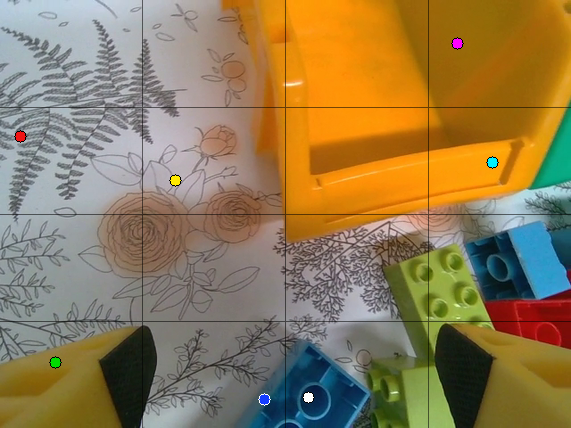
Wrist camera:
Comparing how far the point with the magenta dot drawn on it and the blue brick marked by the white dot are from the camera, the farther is the point with the magenta dot drawn on it.
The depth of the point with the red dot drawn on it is 0.163 meters.
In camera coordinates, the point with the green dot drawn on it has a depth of 0.071 meters.
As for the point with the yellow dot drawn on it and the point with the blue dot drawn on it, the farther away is the point with the yellow dot drawn on it.
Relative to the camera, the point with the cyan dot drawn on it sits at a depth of 0.151 meters.
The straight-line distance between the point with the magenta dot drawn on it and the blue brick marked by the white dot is 0.181 meters.
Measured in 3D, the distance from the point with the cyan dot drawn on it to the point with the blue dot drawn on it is 0.137 meters.
